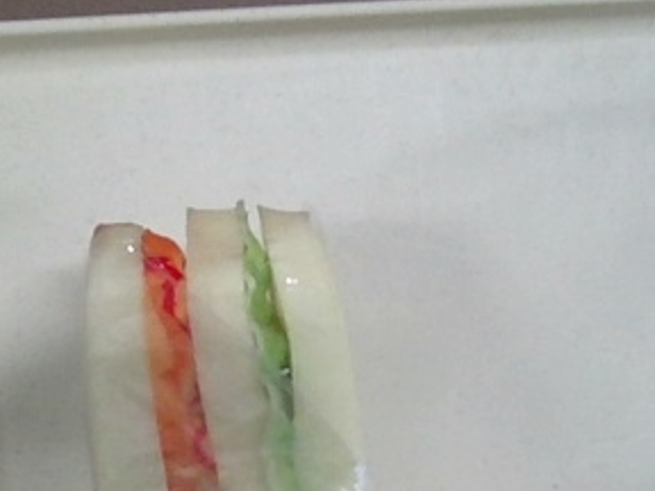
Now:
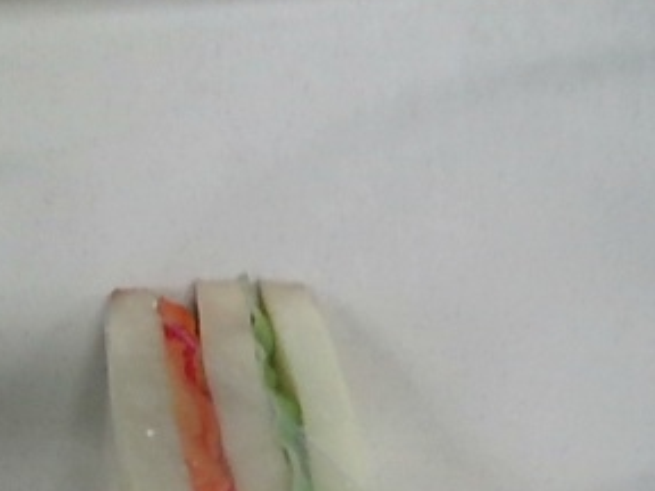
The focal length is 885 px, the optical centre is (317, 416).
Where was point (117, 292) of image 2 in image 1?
moved
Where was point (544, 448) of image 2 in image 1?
[512, 440]
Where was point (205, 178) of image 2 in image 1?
[225, 204]
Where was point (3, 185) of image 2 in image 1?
[52, 207]
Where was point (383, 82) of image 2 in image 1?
[377, 126]
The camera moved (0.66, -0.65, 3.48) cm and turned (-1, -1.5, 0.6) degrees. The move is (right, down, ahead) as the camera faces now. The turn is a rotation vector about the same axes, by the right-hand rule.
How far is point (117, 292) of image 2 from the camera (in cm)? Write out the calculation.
Same point in image 1: it moved, so can't triangulate
Estimated depth ≈ 20.6 cm
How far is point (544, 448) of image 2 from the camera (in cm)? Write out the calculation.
Same point in image 1: (512, 440)
Lens distortion: small
Corrected for the turn = (512, 440) rotated by (1, 1.5, -0.6) degrees = (537, 422)
Disparity in y = 422 - 448 = -26 px
Pixels from centre = 422 - 416 = 6 px
Depth = (focal length * move down - pixels from centre * move ahead) / disparity = (885 * (-0.65) - 6 * 3.48) / (-26) = (-575.25 - 20.88) / (-26) = -596.13 / (-26) = 22.9 cm
